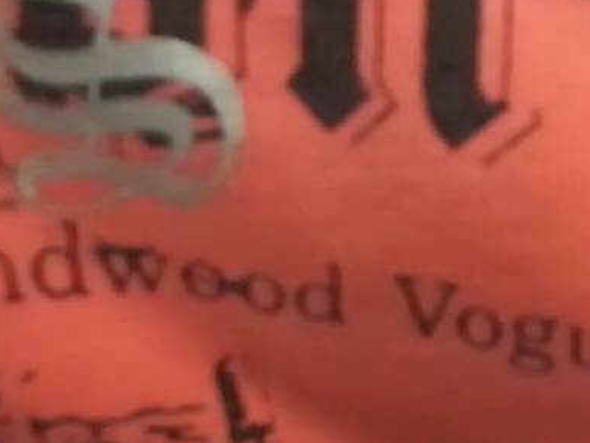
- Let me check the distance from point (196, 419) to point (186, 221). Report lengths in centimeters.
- 2.5 centimeters.
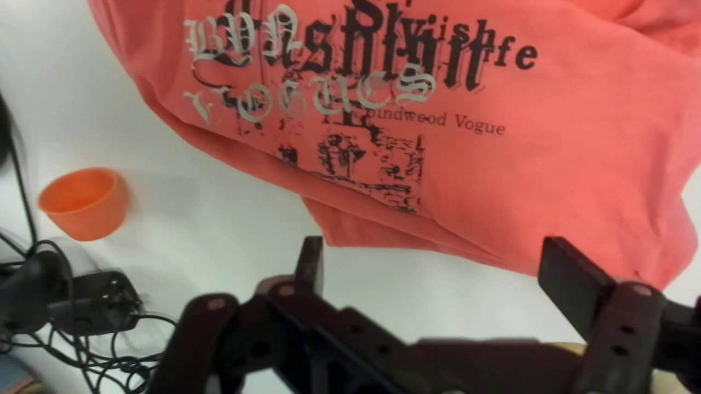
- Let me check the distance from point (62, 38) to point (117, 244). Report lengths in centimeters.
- 19.3 centimeters.
